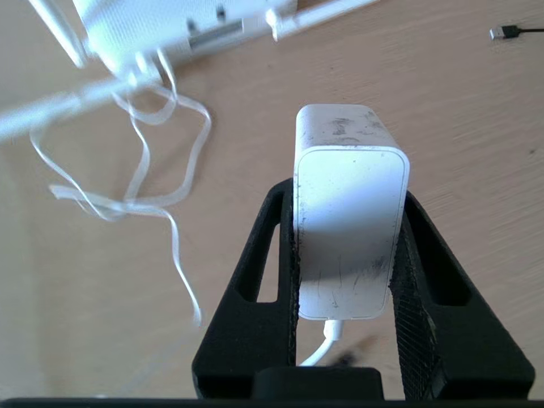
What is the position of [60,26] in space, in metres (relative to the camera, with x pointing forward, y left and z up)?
(0.348, 0.189, 0.160)

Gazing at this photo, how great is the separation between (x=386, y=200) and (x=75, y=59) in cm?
38.8

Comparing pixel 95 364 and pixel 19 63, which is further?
pixel 19 63

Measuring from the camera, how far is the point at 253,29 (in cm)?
39.3

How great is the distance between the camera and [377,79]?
1.292 ft

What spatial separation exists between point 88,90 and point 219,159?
15.0cm

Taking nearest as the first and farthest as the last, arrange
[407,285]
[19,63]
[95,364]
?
[407,285], [95,364], [19,63]

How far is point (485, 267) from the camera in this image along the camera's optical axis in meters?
0.33

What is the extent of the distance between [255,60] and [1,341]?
0.35 meters

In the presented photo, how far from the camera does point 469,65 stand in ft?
1.31

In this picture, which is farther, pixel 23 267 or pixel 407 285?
pixel 23 267

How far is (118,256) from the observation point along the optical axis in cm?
33.9

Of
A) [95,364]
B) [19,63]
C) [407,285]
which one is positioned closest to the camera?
[407,285]

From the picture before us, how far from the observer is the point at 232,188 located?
359mm

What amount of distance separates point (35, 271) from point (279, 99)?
0.28 meters

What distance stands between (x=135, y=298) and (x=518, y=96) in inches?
17.82

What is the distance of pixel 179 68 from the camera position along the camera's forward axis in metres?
0.39

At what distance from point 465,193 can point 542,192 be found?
0.09 m

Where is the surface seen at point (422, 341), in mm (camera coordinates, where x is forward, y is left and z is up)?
(76, -33, -30)

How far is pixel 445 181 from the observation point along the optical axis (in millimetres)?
359

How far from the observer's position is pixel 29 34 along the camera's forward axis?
39.8cm

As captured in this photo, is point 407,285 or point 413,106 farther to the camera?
point 413,106

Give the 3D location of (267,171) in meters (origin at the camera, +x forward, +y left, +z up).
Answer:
(0.363, 0.004, 0.032)
